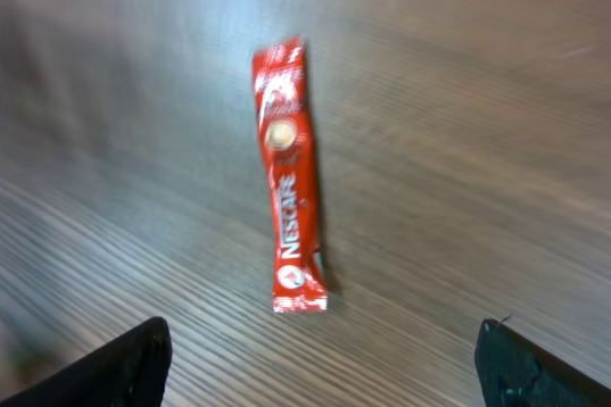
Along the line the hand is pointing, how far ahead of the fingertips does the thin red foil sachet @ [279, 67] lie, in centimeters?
around 15.8 cm
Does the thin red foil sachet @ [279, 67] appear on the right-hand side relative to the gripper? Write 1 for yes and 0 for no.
0
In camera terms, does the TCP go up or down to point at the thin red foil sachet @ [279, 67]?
up
